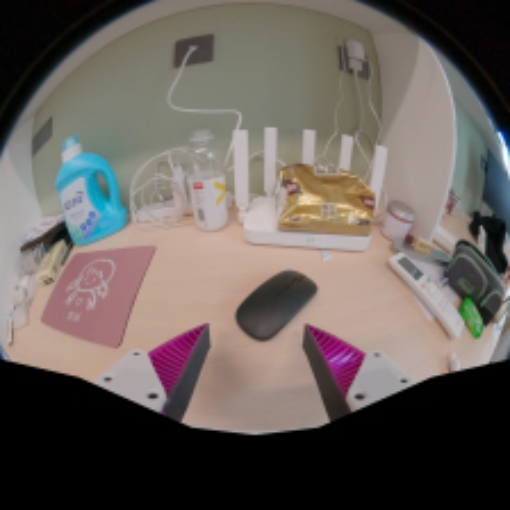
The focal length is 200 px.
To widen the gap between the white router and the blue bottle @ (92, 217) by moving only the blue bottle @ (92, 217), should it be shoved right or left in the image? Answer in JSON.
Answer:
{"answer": "left"}
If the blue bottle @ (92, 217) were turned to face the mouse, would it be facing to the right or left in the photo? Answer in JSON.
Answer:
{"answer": "right"}
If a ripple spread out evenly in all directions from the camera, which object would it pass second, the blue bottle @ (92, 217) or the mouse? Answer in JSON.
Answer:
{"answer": "the blue bottle"}
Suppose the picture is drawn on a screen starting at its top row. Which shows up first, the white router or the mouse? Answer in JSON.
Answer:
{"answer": "the white router"}
